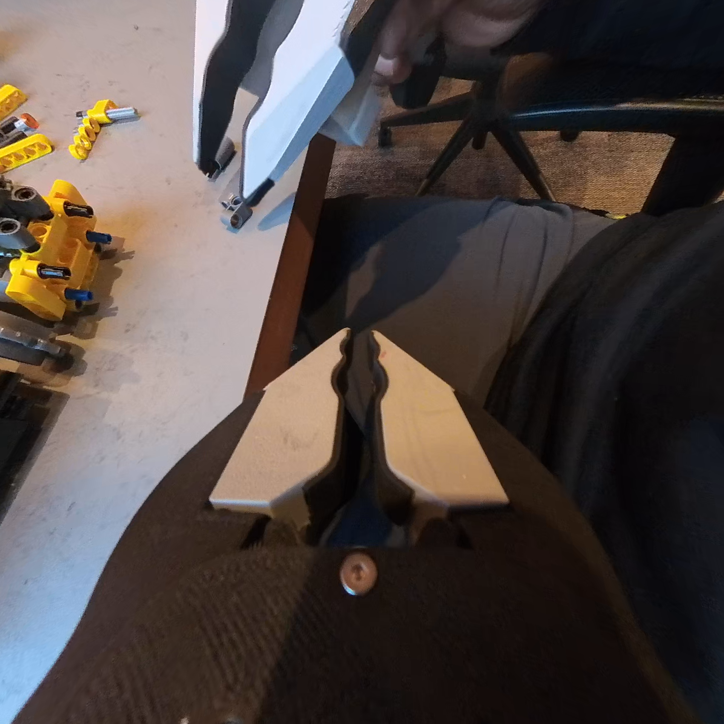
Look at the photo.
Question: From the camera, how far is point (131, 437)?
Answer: 12 cm.

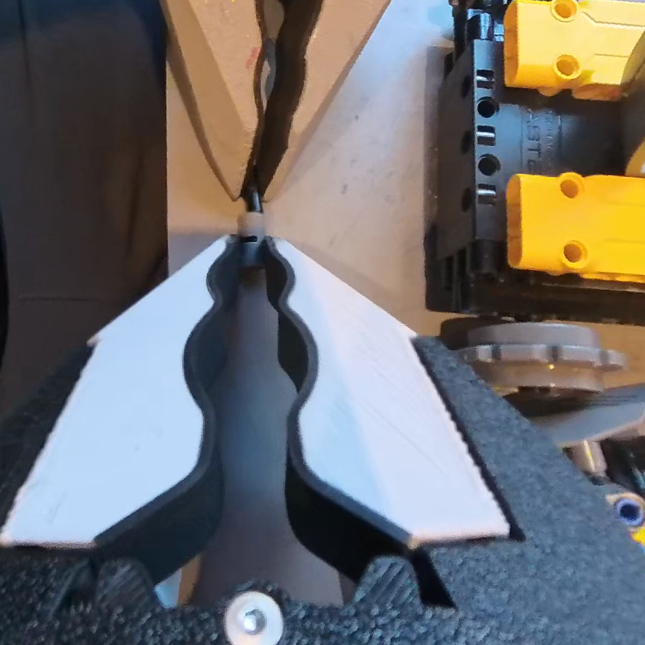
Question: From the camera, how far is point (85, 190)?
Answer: 24 cm.

